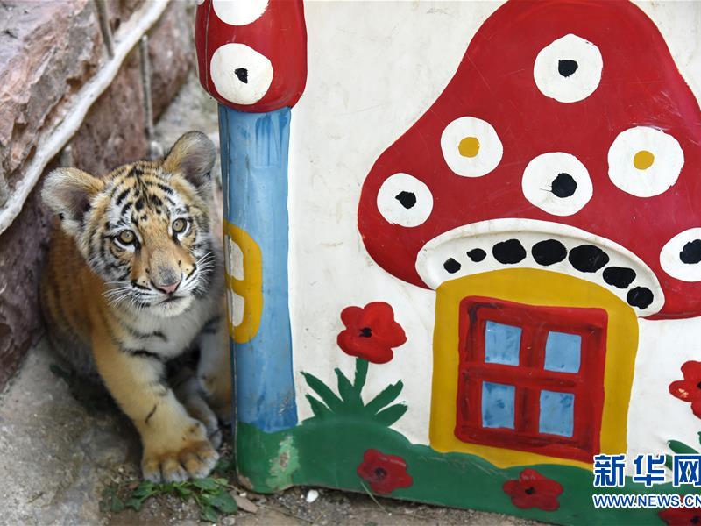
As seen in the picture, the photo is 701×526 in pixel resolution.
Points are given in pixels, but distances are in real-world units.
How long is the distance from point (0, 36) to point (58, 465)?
4.31 feet

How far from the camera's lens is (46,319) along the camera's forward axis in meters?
3.10

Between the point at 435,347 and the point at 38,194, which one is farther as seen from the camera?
the point at 38,194

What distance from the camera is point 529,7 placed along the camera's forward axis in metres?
2.04

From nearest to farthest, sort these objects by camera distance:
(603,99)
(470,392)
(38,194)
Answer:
(603,99)
(470,392)
(38,194)

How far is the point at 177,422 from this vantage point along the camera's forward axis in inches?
114

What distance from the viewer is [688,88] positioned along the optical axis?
2026mm

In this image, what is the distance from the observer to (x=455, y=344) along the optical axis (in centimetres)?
240

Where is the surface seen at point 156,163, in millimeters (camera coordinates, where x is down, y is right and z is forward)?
(-289, -563, 2732)

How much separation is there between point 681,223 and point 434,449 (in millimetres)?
890

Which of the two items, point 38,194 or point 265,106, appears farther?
point 38,194

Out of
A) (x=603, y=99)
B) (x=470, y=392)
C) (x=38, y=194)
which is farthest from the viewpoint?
(x=38, y=194)

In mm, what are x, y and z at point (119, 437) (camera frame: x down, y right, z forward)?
(556, -734, 2992)

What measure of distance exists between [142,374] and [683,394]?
154 cm

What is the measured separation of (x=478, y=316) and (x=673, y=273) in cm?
47

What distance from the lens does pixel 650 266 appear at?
2184 mm

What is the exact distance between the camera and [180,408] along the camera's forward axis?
9.59 ft

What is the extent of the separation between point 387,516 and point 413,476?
0.17 metres

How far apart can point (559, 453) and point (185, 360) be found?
1.39 metres

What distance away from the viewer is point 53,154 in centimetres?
299

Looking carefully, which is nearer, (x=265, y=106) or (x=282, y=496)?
(x=265, y=106)

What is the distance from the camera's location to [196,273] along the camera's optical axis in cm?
261

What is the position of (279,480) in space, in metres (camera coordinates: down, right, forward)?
(0.62, -0.20, 2.69)
